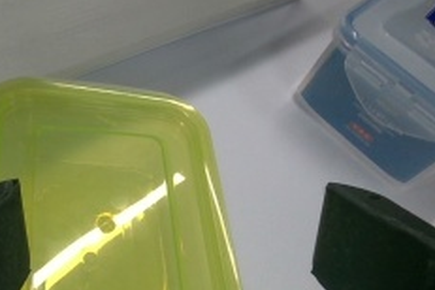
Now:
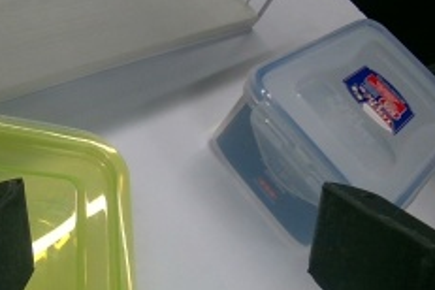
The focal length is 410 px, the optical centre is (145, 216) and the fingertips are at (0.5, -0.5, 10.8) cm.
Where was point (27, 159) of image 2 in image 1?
[114, 121]
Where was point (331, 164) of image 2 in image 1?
[434, 94]
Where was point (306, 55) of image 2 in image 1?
out of view
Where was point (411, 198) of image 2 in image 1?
out of view
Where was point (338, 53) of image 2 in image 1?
out of view
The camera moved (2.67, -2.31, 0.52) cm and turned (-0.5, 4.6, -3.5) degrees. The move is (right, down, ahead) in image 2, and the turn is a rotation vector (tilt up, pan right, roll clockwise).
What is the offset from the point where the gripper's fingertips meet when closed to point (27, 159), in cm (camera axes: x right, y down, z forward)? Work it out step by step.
Same point in image 1: (114, 121)
Lens distortion: small
Corrected for the turn = (114, 121) rotated by (0.5, -4.6, 3.5) degrees = (87, 114)
Parallax in x = 87 - 27 = 60 px
Pixels from centre = 87 - 145 = -58 px
Depth = (focal length * move right - pixels from centre * move ahead) / parallax = (410 * 2.67 - (-58) * 0.52) / 60 = (1094.7 - (-30.16)) / 60 = 1124.86 / 60 = 18.7 cm
Right of the camera = (x - centre x) * depth / focal length = (27 - 145) * 18.7 / 410 = -5.4 cm
Down from the camera = (y - centre y) * depth / focal length = (159 - 216) * 18.7 / 410 = -2.6 cm
From the fingertips = (right, down, depth) - fingertips = (-5.4, -2.6, 18.7) - (0.5, -0.5, 10.8) = (-5.9, -2.1, 7.9) cm
Between the fingers? no
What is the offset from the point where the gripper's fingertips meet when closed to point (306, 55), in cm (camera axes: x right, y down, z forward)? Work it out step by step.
Same point in image 1: out of view, so can't triangulate
Estimated depth ≈ 27.5 cm
Right of the camera = (x - centre x) * depth / focal length = (306 - 145) * 27.5 / 410 = 10.8 cm
Down from the camera = (y - centre y) * depth / focal length = (55 - 216) * 27.5 / 410 = -10.8 cm
From the fingertips = (right, down, depth) - fingertips = (10.8, -10.8, 27.5) - (0.5, -0.5, 10.8) = (10.3, -10.3, 16.7) cm
Between the fingers? no
